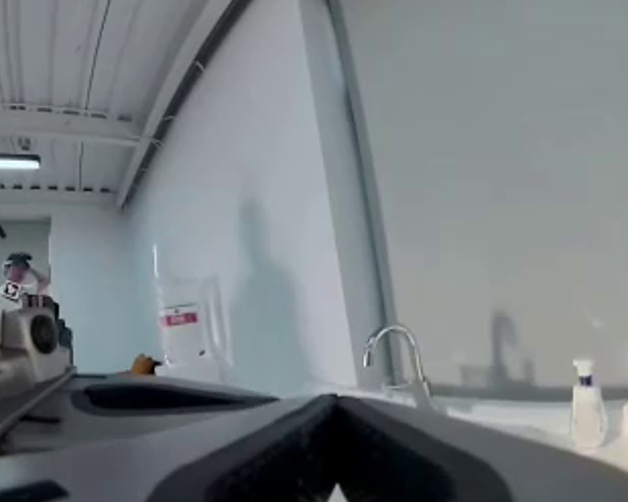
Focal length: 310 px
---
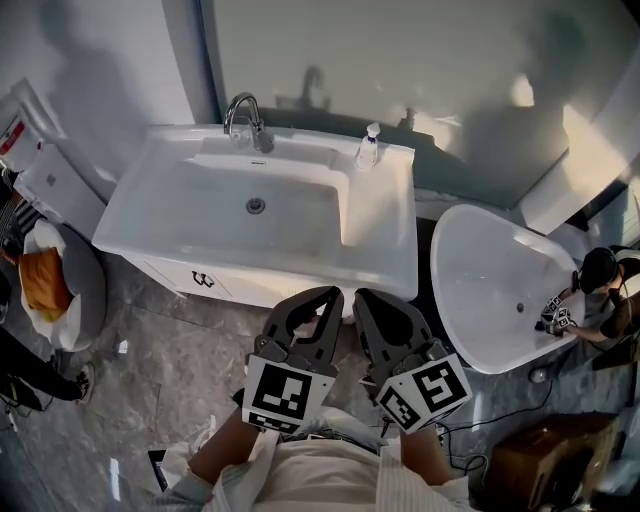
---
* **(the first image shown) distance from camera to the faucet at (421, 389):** 60.1 cm
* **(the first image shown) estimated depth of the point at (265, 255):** 122.5 cm
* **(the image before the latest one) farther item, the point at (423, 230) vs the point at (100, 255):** the point at (100, 255)
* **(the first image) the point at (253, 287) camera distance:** 131.4 cm
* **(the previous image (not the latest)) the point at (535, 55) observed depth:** 59.4 cm
